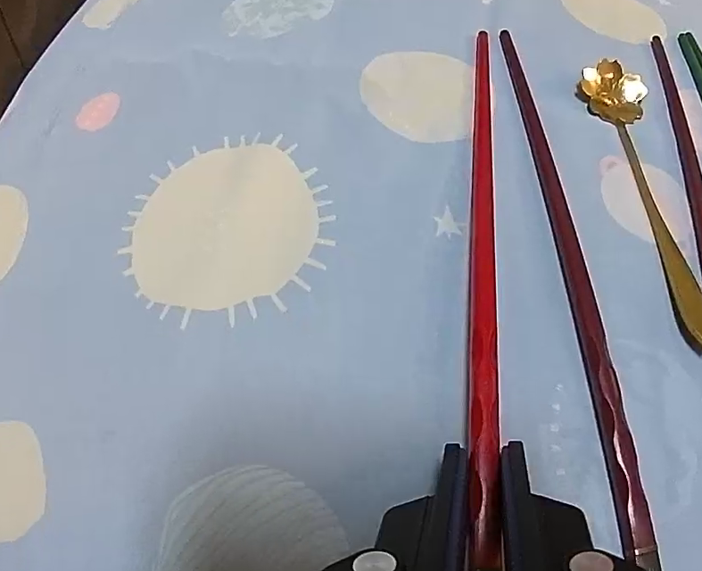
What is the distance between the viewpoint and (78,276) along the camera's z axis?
162mm

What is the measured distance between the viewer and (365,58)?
202 mm

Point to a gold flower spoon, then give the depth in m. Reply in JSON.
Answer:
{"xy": [648, 193], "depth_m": 0.165}

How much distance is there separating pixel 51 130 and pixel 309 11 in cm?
12.1

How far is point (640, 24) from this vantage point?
0.711 feet

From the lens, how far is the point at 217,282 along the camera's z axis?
6.18 inches

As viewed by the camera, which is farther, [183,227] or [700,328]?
[183,227]

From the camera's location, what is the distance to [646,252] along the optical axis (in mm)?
153

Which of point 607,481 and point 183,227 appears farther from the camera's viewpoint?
point 183,227

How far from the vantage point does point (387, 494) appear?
12.5 cm

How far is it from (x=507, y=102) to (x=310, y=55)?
0.260 ft

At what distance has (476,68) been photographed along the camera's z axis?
19.6 centimetres

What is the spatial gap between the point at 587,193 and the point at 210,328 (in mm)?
124

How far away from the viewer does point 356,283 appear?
0.154 metres

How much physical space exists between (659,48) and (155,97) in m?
0.216

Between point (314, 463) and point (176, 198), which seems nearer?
point (314, 463)

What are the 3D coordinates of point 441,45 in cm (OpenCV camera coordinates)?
(3.3, -9.7, 20.5)

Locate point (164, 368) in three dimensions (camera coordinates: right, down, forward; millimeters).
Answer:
(-52, 22, 145)
